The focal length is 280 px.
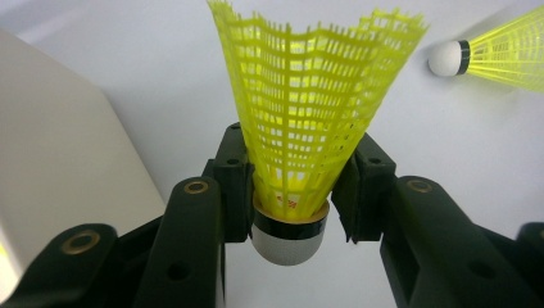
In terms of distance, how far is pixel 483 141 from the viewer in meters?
0.234

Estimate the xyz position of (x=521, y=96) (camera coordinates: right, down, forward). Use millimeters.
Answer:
(215, -50, 238)

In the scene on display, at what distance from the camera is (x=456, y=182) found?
23.1cm

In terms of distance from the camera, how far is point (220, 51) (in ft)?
0.756

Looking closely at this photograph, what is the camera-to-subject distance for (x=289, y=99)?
6.1 centimetres

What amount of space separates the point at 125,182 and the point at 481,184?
27.2cm

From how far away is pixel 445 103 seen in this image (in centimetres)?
23.5

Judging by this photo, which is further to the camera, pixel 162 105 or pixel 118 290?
pixel 162 105

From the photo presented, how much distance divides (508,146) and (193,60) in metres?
0.276

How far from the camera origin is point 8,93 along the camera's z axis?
0.108 metres

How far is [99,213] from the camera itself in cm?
11.9

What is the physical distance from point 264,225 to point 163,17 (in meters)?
0.218

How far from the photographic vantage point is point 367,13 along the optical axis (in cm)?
23.7

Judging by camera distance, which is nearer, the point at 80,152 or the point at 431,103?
the point at 80,152

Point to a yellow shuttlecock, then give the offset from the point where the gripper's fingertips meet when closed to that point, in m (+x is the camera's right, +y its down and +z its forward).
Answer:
(302,122), offset (0.002, -0.003, -0.043)

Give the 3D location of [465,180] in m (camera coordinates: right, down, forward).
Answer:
(0.162, 0.022, 0.232)

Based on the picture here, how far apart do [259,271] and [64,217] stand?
0.511 ft

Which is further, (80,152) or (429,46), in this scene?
(429,46)
